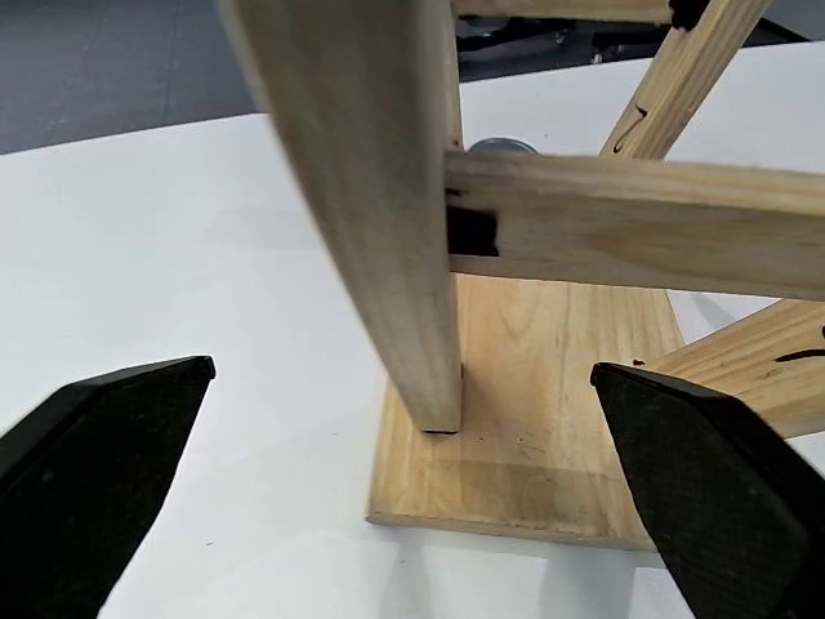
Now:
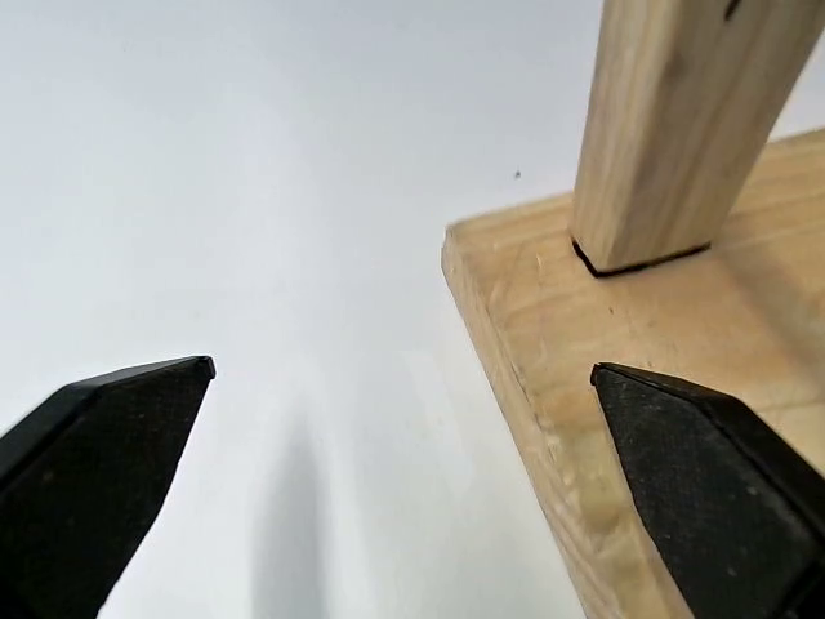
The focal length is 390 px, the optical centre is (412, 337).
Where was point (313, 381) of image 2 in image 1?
out of view
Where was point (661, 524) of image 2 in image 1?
on the gripper
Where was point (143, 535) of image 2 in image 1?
on the gripper
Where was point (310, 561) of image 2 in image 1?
out of view
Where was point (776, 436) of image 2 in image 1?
on the gripper
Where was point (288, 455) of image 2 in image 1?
out of view
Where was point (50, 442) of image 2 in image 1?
on the gripper
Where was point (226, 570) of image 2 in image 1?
out of view
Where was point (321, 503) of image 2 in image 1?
out of view
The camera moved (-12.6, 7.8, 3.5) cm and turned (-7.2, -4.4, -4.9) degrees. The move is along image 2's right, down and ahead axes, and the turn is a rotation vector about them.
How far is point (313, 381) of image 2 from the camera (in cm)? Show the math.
Match in image 1: out of view, so can't triangulate
Depth ≈ 14.1 cm
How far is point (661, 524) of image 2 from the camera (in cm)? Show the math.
Match in image 1: it moves with the camera, so can't triangulate
Depth ≈ 7.3 cm
